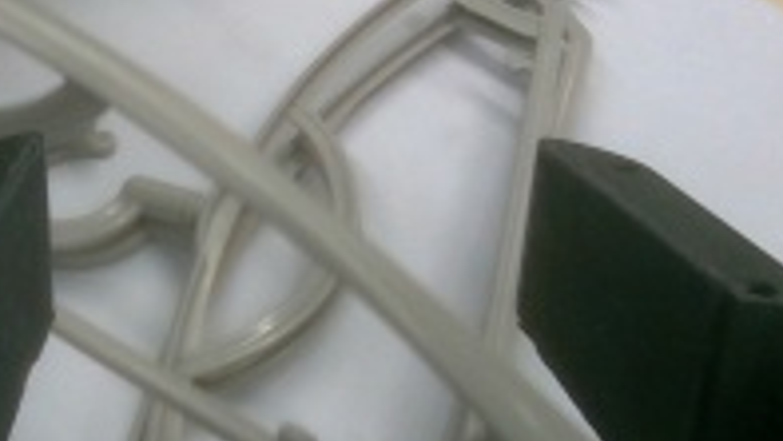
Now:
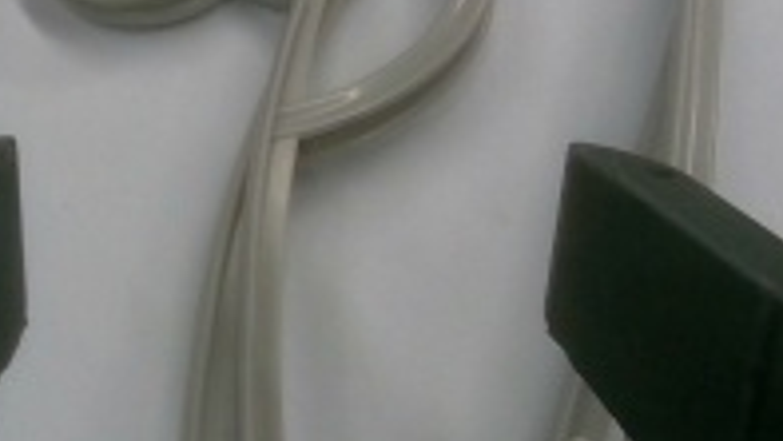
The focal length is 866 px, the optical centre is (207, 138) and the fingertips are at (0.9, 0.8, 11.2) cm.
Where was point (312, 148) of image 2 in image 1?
[204, 385]
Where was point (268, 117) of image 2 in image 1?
[169, 357]
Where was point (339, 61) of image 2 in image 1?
[235, 300]
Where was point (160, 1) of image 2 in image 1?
[90, 248]
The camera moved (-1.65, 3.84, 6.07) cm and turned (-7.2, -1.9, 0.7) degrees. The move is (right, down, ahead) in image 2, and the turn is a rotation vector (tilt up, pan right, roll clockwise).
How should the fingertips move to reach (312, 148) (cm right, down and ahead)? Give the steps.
Match in image 1: (204, 385)
Lens distortion: small
With the camera's turn undone = (204, 385) rotated by (7.2, 1.9, -0.7) degrees = (235, 271)
Shift in y = 271 − 148 = 123 px
Pixels from centre = 271 − 138 = 133 px
Depth = (focal length × move down − pixels from centre × move ahead) ÷ shift = (866 × 3.84 − 133 × 6.07) ÷ 123 = (3325.44 − 807.31) ÷ 123 = 2518.13 ÷ 123 = 20.5 cm
Right of the camera = (x − centre x) × depth ÷ focal length = (312 − 207) × 20.5 ÷ 866 = 2.5 cm
Down from the camera = (y − centre y) × depth ÷ focal length = (148 − 138) × 20.5 ÷ 866 = 0.2 cm
From the fingertips = (right, down, depth) − fingertips = (2.5, 0.2, 20.5) − (0.9, 0.8, 11.2) = (1.6, -0.6, 9.3) cm
If I closed now, would that point be between the fingertips? no
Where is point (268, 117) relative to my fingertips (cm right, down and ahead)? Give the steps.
Match in image 1: (169, 357)
Lens distortion: small
With the camera's turn undone = (169, 357) rotated by (7.2, 1.9, -0.7) degrees = (200, 244)
Shift in y = 244 − 117 = 127 px
Pixels from centre = 244 − 138 = 106 px
Depth = (focal length × move down − pixels from centre × move ahead) ÷ shift = (866 × 3.84 − 106 × 6.07) ÷ 127 = (3325.44 − 643.42) ÷ 127 = 2682.02 ÷ 127 = 21.1 cm
Right of the camera = (x − centre x) × depth ÷ focal length = (268 − 207) × 21.1 ÷ 866 = 1.5 cm
Down from the camera = (y − centre y) × depth ÷ focal length = (117 − 138) × 21.1 ÷ 866 = -0.5 cm
From the fingertips = (right, down, depth) − fingertips = (1.5, -0.5, 21.1) − (0.9, 0.8, 11.2) = (0.6, -1.3, 9.9) cm
If I closed now, would that point be between the fingertips? no
